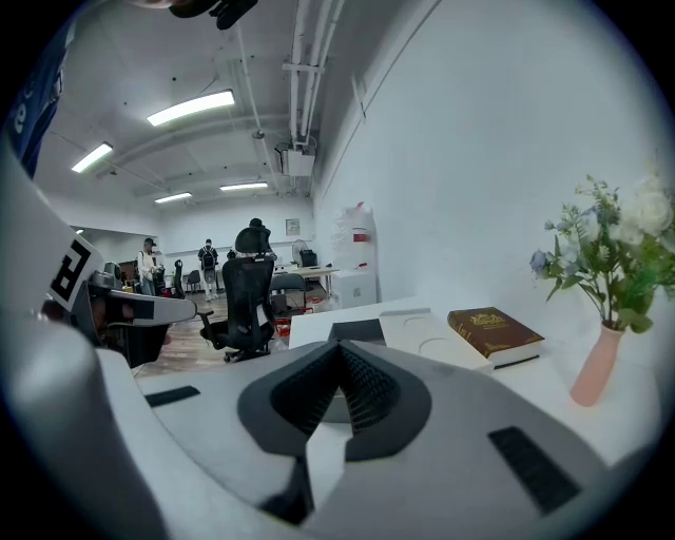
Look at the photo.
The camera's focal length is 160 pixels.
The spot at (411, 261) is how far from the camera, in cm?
78.5 centimeters
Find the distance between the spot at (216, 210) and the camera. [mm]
4172 millimeters
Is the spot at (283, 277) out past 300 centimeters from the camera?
no
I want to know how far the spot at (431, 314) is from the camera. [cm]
36.4 centimeters
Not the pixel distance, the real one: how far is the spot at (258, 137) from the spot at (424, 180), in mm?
2569 millimeters
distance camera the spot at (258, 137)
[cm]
187.5 centimeters
